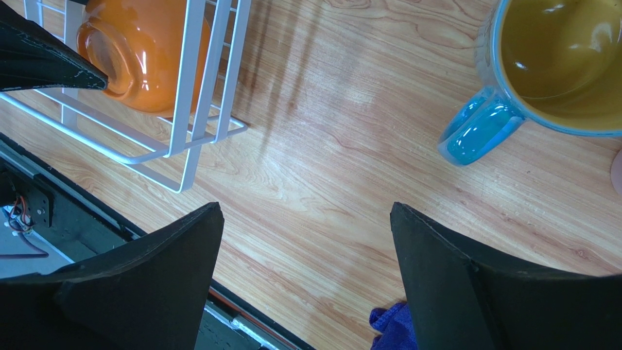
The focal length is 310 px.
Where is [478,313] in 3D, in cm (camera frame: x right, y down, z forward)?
(4.0, 3.2, 7.2)

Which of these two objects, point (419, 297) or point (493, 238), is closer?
point (419, 297)

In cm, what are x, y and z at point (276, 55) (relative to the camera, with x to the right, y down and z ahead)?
(-2.8, -10.9, 29.0)

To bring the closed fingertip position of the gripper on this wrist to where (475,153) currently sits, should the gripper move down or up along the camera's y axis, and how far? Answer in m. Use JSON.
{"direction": "up", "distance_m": 0.027}

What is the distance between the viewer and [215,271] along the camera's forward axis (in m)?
0.411

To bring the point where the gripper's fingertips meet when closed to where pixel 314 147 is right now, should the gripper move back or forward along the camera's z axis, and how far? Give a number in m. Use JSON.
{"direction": "forward", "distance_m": 0.153}

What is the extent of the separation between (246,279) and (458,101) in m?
0.310

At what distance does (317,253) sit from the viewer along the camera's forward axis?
33.8 cm

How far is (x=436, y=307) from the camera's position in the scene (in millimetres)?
95

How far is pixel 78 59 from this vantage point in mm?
204

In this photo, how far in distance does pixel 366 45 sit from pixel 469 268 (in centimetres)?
22.2

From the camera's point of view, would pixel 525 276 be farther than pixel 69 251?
No

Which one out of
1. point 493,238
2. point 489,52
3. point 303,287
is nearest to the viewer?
point 489,52

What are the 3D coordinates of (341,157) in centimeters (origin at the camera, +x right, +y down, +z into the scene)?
(3.2, -1.5, 29.4)

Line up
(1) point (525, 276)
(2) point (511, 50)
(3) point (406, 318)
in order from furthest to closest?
(3) point (406, 318), (2) point (511, 50), (1) point (525, 276)

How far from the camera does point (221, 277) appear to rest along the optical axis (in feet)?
1.346

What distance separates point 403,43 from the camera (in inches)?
9.66

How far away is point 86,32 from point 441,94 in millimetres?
269

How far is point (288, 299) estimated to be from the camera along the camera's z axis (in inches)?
14.77

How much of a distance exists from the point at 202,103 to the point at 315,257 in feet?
0.655

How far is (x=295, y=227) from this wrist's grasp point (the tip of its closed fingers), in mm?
194

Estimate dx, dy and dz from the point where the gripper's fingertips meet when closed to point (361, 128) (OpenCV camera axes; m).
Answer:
(0.049, -0.057, 0.130)

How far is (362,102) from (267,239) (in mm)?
188

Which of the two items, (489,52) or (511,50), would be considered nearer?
(489,52)

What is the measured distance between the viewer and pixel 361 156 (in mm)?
286

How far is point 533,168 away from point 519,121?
120 millimetres

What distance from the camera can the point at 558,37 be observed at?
0.667 ft
